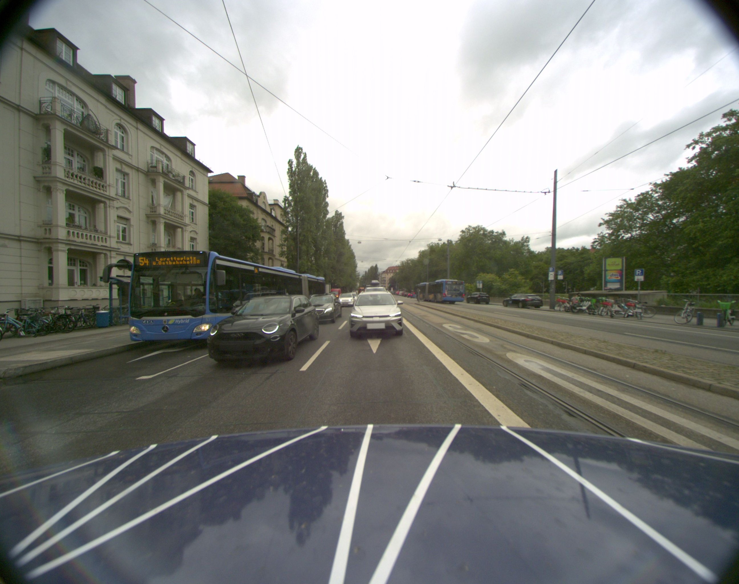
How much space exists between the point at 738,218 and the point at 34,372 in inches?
2098

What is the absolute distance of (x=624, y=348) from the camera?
714 cm

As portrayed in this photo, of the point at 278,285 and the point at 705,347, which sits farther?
the point at 278,285

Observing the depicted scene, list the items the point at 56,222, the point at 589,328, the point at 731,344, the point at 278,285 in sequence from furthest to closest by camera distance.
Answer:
the point at 56,222 → the point at 278,285 → the point at 589,328 → the point at 731,344

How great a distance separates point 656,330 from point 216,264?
16897 millimetres

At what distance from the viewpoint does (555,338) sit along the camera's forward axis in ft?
25.3

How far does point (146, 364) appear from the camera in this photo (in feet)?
21.8

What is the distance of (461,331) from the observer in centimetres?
998

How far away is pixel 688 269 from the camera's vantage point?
3295 cm

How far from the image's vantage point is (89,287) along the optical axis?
18.8 meters

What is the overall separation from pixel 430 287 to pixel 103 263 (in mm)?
33607

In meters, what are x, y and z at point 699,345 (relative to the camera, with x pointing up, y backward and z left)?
(-1.48, -7.61, -9.65)

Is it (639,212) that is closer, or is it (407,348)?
(407,348)

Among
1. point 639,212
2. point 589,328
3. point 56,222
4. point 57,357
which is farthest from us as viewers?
point 639,212

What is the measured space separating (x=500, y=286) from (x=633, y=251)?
20.5 metres

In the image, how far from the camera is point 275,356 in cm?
535

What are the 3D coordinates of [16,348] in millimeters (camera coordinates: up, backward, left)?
(-1796, -8667, 11841)

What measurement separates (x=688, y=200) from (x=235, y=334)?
167ft

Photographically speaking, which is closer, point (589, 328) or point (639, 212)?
point (589, 328)

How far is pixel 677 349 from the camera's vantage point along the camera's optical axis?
7018 mm

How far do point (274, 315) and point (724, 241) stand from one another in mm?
46603

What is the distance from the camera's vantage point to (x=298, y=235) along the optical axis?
42.8 metres

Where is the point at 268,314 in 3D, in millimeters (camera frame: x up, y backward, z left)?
(-575, -7740, 3047)
